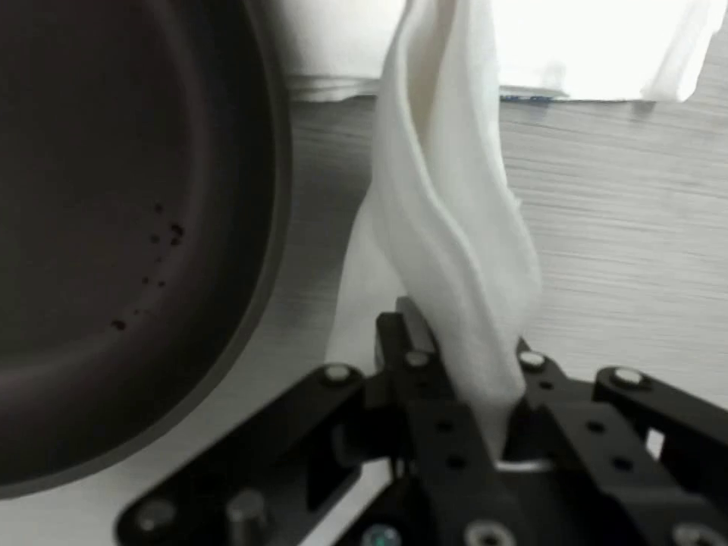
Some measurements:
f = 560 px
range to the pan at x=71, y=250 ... 25.7 cm.
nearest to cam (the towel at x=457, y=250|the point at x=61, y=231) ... The towel at x=457, y=250.
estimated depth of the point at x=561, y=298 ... 30.9 cm.
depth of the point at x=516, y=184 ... 27.8 cm.
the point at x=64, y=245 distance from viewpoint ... 25.6 cm.
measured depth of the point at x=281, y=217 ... 21.0 cm.
